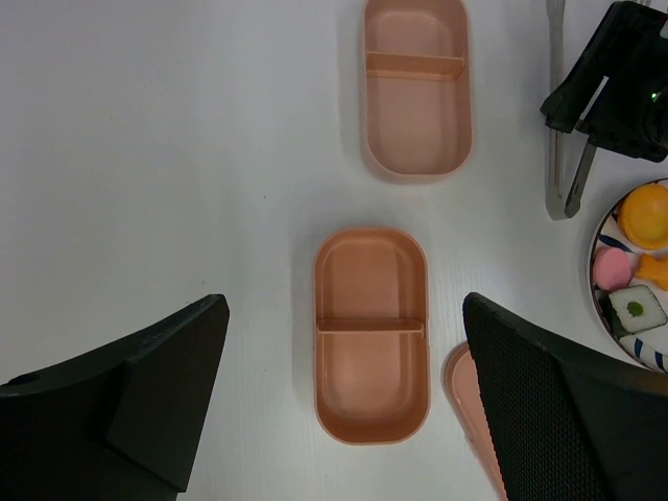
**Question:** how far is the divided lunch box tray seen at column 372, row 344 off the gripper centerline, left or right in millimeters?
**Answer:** right by 30 millimetres

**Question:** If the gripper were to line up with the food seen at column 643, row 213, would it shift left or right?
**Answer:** right

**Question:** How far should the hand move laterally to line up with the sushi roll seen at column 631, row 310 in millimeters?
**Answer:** right by 272 millimetres

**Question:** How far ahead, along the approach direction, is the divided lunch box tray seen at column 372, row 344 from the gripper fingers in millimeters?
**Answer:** about 103 millimetres

